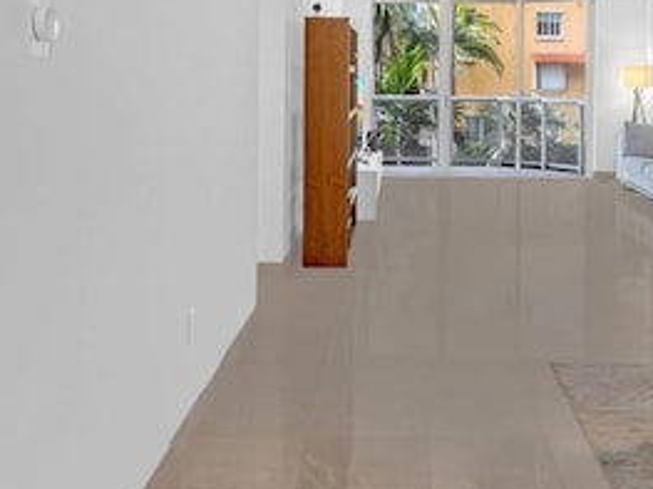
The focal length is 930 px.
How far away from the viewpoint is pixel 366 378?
4.42m

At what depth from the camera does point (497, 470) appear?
342cm

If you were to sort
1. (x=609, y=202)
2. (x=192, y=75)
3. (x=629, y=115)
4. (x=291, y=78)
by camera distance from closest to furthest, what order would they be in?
1. (x=192, y=75)
2. (x=291, y=78)
3. (x=609, y=202)
4. (x=629, y=115)

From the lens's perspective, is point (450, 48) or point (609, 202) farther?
point (450, 48)

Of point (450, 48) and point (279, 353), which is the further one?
point (450, 48)

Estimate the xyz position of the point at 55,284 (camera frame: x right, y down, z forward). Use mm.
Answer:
(-645, 84, 2349)

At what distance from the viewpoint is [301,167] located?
7.30 metres

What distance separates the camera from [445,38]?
11878mm

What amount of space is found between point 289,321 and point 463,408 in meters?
1.54

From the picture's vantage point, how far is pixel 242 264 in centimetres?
490

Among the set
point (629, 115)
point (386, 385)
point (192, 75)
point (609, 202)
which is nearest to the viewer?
point (192, 75)

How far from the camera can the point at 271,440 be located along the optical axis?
372 centimetres

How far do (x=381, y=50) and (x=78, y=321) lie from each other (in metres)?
10.1

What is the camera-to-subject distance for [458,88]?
12.0 meters

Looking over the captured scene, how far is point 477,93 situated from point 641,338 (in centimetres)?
746

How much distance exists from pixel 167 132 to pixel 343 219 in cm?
341

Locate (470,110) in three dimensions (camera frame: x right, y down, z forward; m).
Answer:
(1.90, -1.77, 12.04)

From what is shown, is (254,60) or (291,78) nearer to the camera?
(254,60)

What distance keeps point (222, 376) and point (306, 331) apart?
2.70 ft

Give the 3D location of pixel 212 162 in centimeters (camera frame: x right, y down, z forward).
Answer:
(-48, -36, 398)

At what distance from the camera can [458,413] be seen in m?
3.98

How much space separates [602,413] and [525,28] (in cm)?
879

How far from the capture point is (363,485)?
131 inches
